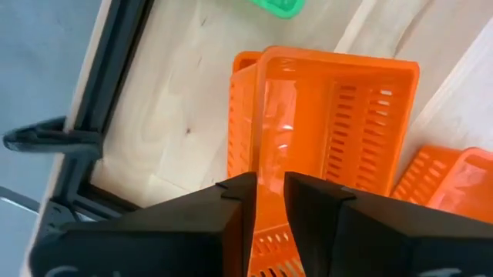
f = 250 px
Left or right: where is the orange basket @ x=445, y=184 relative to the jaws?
Going by the photo, right.
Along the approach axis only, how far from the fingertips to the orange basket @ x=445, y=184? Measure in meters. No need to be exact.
Still 0.07 m.
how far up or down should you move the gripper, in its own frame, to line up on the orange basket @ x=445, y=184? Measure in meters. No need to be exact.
It's 0.04 m down.
